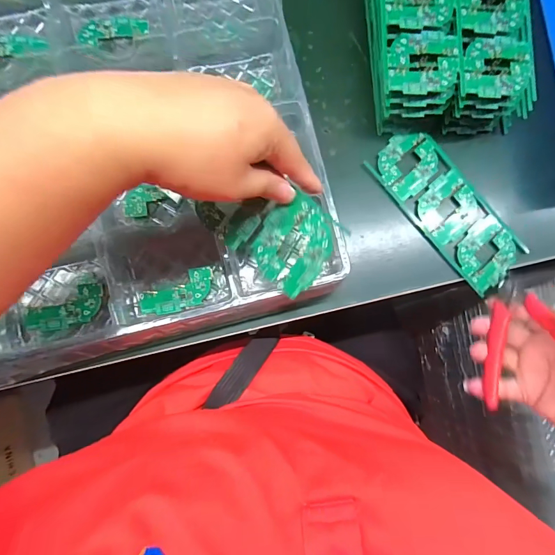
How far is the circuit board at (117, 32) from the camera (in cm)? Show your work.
Opposite edges: (77, 35), (148, 25)
Actual span ≈ 6.3 cm
Span in pixels = √((148 − 77)² + (35 − 25)²) = 72 px
Focal length ≈ 360 px
Depth = focal length × actual span ÷ span in pixels = 360 × 6.3 ÷ 72 = 31.5 cm
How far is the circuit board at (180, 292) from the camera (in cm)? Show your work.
Opposite edges: (137, 306), (213, 279)
Actual span ≈ 6.8 cm
Span in pixels = √((213 − 137)² + (306 − 279)²) = 81 px
Depth = focal length × actual span ÷ span in pixels = 360 × 6.8 ÷ 81 = 30.2 cm
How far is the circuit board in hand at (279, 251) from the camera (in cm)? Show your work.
Opposite edges: (239, 206), (319, 276)
Actual span ≈ 7.9 cm
Span in pixels = √((319 − 239)² + (276 − 206)²) = 106 px
Depth = focal length × actual span ÷ span in pixels = 360 × 7.9 ÷ 106 = 26.8 cm
